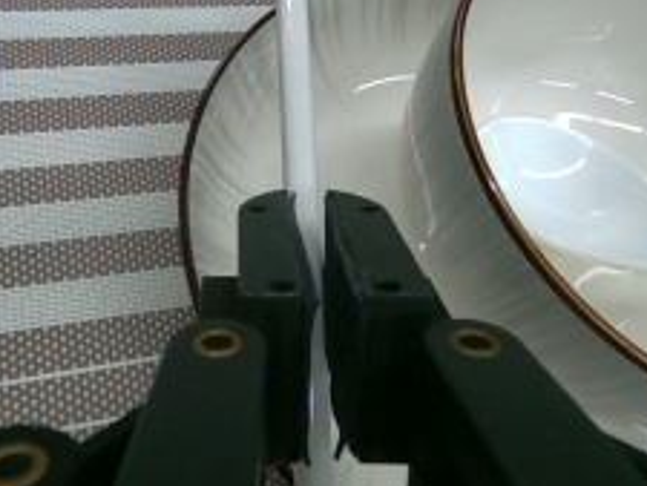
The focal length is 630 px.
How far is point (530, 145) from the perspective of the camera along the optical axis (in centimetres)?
17.2

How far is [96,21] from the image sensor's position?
0.624 ft

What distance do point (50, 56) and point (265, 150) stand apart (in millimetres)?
74

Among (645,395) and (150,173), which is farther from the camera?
(150,173)

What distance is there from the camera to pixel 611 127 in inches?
6.90

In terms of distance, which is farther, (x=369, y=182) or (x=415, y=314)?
(x=369, y=182)

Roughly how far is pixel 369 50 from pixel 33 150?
4.15 inches

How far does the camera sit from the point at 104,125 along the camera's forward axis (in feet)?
0.580

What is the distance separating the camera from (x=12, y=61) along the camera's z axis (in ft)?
0.577

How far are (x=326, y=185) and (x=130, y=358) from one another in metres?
0.072

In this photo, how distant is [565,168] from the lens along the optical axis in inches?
6.73

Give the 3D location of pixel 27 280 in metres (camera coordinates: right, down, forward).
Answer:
(-0.076, 0.010, 0.153)

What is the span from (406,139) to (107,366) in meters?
0.090

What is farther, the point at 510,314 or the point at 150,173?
the point at 150,173

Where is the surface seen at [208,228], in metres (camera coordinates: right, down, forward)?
(-0.028, -0.004, 0.147)

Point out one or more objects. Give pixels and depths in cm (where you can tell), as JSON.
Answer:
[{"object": "thin white chopstick", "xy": [291, 33]}, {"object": "white spoon", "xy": [585, 205], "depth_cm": 16.7}]

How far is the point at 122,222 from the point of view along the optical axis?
0.547 feet

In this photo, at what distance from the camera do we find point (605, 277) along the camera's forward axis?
6.39 inches
